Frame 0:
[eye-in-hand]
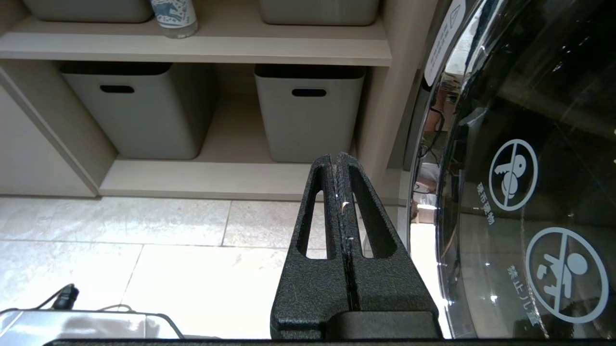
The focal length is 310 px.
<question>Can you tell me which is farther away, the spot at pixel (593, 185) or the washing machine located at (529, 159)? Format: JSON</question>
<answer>{"result": "washing machine located at (529, 159)"}</answer>
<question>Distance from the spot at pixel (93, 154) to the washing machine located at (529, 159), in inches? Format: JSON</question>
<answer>{"result_in": 37.7}</answer>
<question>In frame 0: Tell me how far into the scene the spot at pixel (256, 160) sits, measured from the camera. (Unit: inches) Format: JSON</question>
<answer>{"result_in": 36.9}</answer>
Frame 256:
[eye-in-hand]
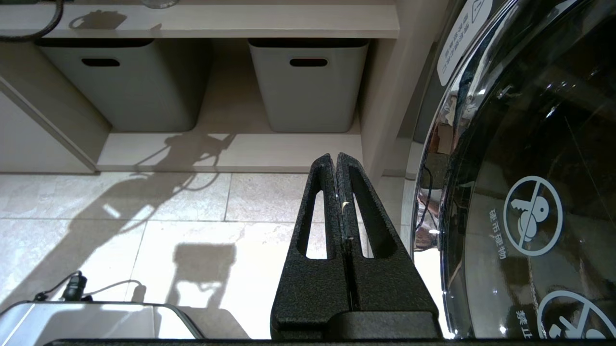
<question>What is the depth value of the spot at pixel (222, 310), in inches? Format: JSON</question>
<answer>{"result_in": 27.5}</answer>
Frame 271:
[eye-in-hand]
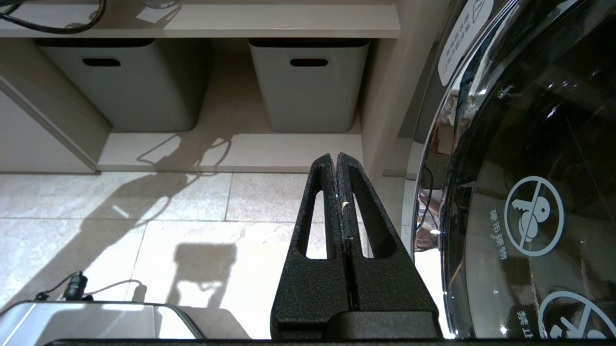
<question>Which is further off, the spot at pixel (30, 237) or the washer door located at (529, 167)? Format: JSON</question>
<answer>{"result": "spot at pixel (30, 237)"}</answer>
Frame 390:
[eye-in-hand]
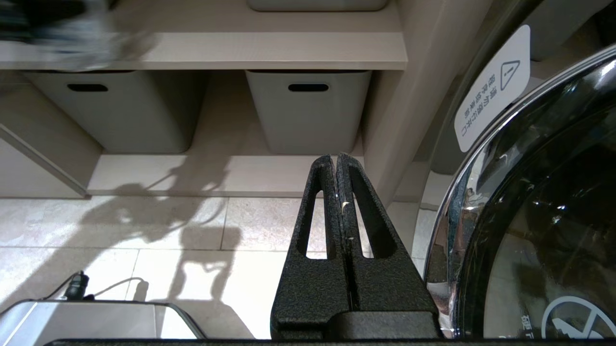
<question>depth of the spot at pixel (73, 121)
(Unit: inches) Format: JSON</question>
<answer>{"result_in": 29.5}</answer>
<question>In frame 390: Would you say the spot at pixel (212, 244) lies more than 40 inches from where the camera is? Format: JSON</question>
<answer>{"result": false}</answer>
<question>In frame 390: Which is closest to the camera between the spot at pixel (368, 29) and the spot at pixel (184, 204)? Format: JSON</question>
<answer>{"result": "spot at pixel (368, 29)"}</answer>
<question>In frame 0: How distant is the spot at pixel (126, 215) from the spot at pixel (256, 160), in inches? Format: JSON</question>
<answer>{"result_in": 15.3}</answer>
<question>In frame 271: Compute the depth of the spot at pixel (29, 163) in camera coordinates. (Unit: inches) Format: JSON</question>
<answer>{"result_in": 32.0}</answer>
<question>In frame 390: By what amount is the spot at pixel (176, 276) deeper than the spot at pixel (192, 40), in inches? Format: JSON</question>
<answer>{"result_in": 10.4}</answer>
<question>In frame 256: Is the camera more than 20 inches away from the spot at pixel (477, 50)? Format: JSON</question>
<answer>{"result": false}</answer>
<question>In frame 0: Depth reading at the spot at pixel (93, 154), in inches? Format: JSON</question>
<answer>{"result_in": 32.5}</answer>
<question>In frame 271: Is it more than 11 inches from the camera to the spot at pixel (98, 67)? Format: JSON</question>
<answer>{"result": true}</answer>
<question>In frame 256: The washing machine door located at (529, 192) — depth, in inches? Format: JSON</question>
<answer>{"result_in": 8.1}</answer>
